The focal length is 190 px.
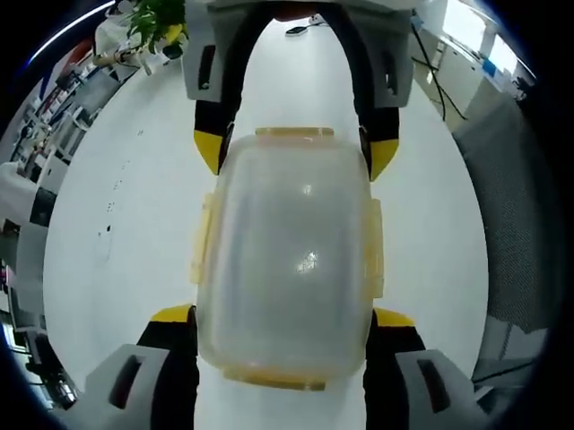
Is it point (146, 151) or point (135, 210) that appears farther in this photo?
point (146, 151)

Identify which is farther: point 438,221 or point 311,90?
point 311,90

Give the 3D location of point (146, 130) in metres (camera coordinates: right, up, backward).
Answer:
(-0.280, 0.186, -0.279)

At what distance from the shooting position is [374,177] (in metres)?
0.122

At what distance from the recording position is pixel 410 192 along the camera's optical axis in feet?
0.613

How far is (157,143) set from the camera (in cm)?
25.6

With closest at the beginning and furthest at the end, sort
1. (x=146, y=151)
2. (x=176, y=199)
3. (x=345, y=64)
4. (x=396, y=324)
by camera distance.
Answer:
(x=396, y=324) → (x=176, y=199) → (x=146, y=151) → (x=345, y=64)

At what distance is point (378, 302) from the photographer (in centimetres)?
15.4

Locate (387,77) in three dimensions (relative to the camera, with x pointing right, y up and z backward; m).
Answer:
(0.051, 0.071, -0.062)

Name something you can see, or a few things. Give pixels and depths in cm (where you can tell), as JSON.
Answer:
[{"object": "clear rectangular plastic food container", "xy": [289, 260]}, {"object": "round white table", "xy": [134, 206], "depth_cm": 21.9}]

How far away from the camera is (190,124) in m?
0.259

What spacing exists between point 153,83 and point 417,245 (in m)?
0.767

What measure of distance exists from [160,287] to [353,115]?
34.1cm

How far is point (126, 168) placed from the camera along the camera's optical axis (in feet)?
0.824

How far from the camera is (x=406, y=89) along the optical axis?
0.209 ft

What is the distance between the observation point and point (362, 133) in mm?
100

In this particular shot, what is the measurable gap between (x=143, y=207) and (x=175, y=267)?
0.111 meters

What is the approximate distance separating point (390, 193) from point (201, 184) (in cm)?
22.3
